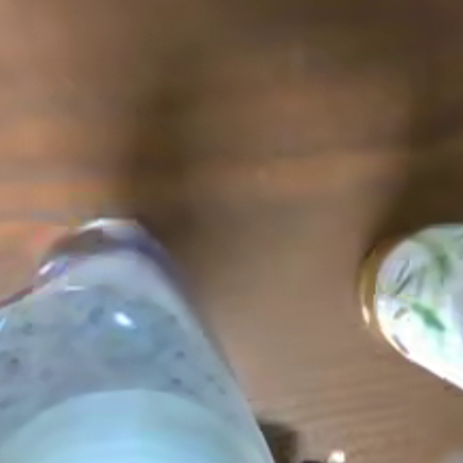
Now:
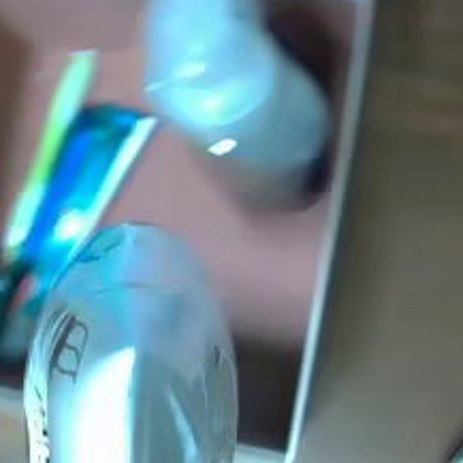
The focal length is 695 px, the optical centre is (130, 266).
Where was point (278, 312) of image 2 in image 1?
out of view
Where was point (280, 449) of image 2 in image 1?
out of view
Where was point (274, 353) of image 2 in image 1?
out of view
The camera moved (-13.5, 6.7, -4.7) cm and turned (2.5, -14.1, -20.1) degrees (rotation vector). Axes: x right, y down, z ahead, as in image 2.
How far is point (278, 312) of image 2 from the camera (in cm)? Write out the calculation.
Match in image 1: out of view, so can't triangulate
Estimated depth: about 35.2 cm
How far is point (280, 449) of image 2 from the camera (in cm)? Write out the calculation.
Match in image 1: out of view, so can't triangulate
Estimated depth: about 29.2 cm
